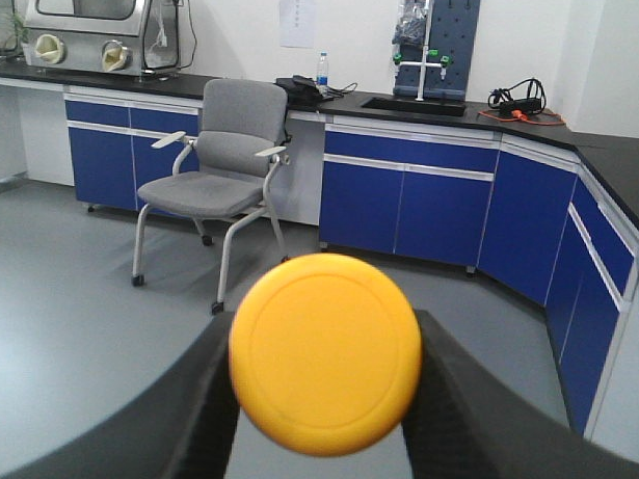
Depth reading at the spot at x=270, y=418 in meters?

0.09 metres.

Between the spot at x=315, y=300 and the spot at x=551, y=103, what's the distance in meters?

Approximately 3.05 metres.

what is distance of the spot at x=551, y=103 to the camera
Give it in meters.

Close to 2.77 metres.

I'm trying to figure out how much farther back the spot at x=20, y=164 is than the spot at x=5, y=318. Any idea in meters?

Around 1.38 metres deeper.

